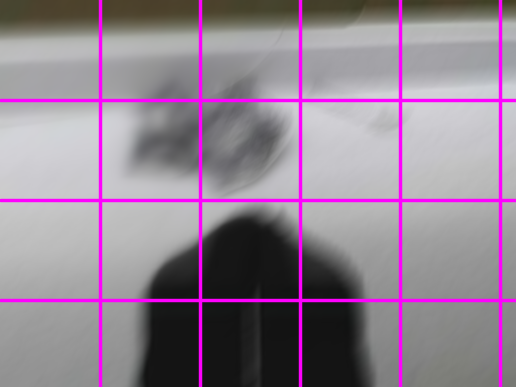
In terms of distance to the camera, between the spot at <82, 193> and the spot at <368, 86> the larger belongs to the spot at <368, 86>.
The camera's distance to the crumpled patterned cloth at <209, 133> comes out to 74.3cm.
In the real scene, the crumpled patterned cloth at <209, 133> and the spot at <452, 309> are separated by 38.6cm, point to point.
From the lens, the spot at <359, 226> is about 69.1cm away.
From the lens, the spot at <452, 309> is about 61.9cm away.
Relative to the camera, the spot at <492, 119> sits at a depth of 87.5cm.
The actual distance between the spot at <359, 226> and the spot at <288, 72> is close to 29.5cm.
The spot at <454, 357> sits 57.8cm from the camera.
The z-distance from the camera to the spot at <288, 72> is 84.4cm.
